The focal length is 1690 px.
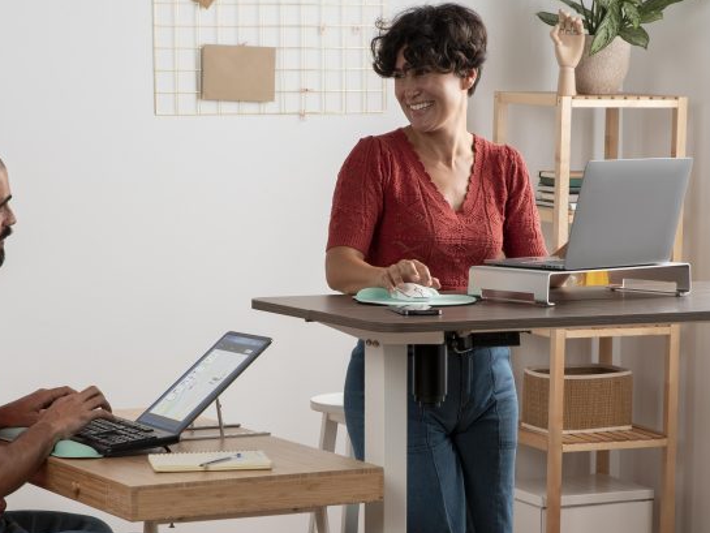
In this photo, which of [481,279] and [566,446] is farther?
[566,446]

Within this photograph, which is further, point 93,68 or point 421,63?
point 93,68

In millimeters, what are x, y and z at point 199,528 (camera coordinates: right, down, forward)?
(-426, 720, 4652)

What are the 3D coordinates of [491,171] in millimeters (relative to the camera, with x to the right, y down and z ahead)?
(270, -187, 3339)

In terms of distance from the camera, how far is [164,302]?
458cm

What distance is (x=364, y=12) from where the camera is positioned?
474 cm

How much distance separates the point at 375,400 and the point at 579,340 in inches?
91.7

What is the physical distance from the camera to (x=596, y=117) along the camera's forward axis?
5.07 metres

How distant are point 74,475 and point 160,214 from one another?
1884 mm

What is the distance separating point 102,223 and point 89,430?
1.62 m

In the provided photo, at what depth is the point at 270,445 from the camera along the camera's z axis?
298cm

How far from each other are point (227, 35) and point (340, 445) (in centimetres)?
118

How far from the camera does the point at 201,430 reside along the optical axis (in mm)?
3115

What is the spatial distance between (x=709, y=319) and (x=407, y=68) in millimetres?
764

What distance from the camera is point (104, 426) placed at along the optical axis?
297 centimetres

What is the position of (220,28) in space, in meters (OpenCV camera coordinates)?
(-0.36, -0.64, 4.60)

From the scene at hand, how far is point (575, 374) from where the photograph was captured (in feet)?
15.8

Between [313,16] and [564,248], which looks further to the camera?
[313,16]

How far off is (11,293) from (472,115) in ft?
4.61

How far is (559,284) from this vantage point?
316cm

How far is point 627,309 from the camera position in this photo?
9.51 feet
